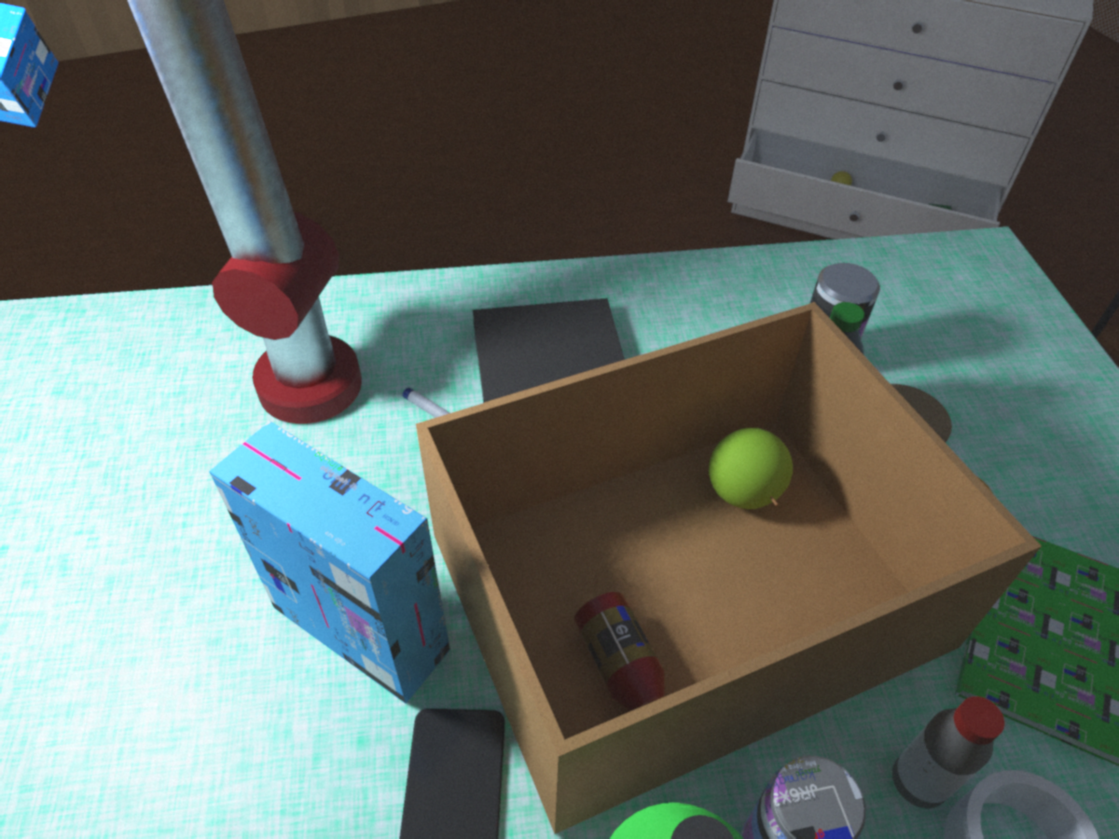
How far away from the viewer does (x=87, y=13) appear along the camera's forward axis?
327.3 cm

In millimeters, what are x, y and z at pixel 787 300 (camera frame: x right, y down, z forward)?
(288, -150, 1092)

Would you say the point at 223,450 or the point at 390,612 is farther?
the point at 223,450

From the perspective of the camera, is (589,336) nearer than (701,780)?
No

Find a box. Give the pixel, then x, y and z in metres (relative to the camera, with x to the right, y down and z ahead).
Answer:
(338, 557), at (-0.152, 0.094, 0.594)

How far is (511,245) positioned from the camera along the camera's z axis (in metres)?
2.655

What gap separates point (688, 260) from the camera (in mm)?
1140

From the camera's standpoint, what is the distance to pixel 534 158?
2972mm

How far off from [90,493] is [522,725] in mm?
523

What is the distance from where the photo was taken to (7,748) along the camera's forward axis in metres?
0.711

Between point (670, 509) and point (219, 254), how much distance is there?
2.147m

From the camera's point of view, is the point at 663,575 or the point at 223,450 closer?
the point at 663,575

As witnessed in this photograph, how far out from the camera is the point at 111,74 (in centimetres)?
329.4

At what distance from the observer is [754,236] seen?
270.8 centimetres

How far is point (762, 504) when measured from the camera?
846mm

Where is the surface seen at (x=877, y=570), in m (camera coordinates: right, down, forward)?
(0.307, 0.145, 0.833)

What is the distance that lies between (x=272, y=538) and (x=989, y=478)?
2.359ft

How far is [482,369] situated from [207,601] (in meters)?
0.369
